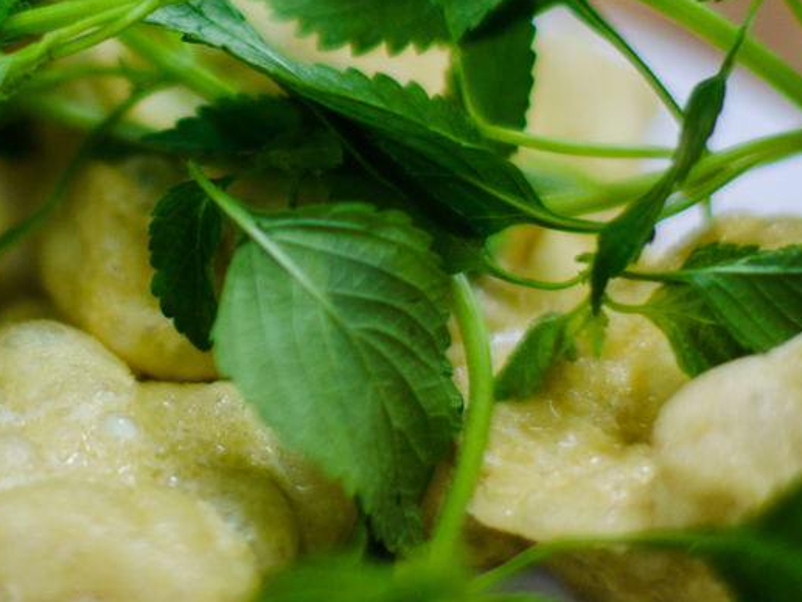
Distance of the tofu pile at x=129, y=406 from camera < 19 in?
Yes.
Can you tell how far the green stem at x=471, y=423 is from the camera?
7.2 in.
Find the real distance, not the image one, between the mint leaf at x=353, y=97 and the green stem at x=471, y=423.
1.4 in.
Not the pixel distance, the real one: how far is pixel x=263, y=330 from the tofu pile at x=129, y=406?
1.0 in.
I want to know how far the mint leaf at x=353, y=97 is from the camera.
7.5 in.
